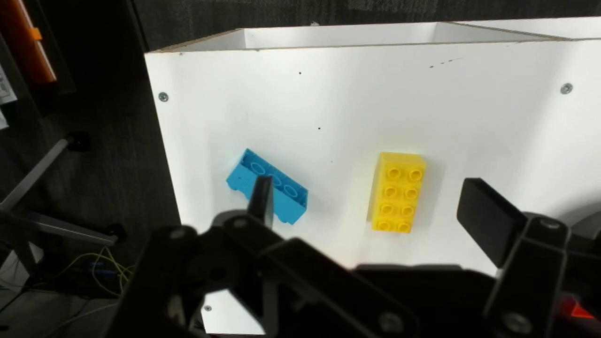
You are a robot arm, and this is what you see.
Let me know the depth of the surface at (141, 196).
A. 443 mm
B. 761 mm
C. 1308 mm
C.
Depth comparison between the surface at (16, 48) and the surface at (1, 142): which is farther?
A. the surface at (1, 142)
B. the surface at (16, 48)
A.
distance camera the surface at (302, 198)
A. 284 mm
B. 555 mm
A.
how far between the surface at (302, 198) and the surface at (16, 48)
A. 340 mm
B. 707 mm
B.
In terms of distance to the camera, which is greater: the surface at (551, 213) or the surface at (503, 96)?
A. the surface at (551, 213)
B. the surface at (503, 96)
A.
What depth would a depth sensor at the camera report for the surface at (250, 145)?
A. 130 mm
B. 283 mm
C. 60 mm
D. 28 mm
B.
